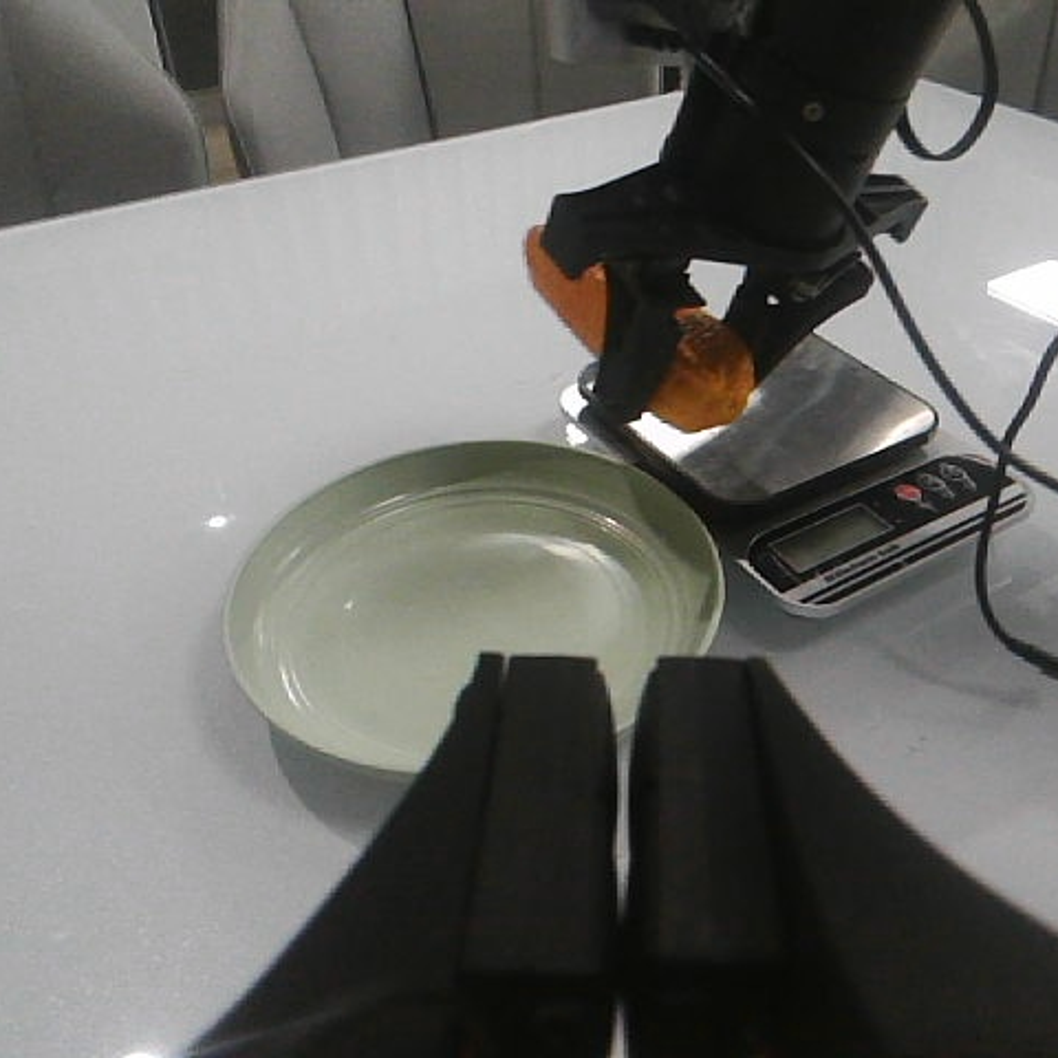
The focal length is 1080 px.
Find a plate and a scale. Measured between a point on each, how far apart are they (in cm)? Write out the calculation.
Plate: at (439, 556), depth ≈ 47.9 cm
Scale: at (832, 490), depth ≈ 49.1 cm
Difference across the image ≈ 17.9 cm
Depth difference = 49.1 - 47.9 = 1.2 cm
Straight-line distance = sqrt(difference across the image^2 + depth difference^2) = sqrt(17.9^2 + 1.2^2) = 17.9 cm
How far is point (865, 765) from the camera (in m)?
0.398
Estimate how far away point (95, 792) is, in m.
0.389
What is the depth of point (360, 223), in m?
0.802
